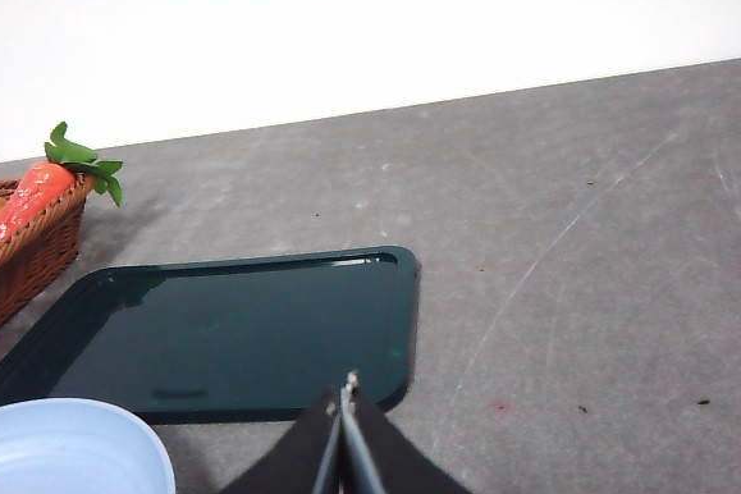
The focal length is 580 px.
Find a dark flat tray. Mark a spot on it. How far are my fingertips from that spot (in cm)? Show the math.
Where the fingertips would meet: at (346, 428), depth ≈ 12.3 cm
Dark flat tray: at (231, 337), depth ≈ 36.5 cm
Forward = object depth - fingertip depth = 36.5 - 12.3 = 24.2 cm
Right of the fingertips ≈ -7.1 cm
Down from the fingertips ≈ 0.0 cm
Straight-line distance = sqrt(forward^2 + right^2 + down^2) = sqrt(24.2^2 + (-7.1)^2 + 0.0^2) = 25.2 cm
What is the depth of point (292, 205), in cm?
53.3
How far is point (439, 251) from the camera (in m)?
0.416
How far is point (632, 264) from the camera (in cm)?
36.2
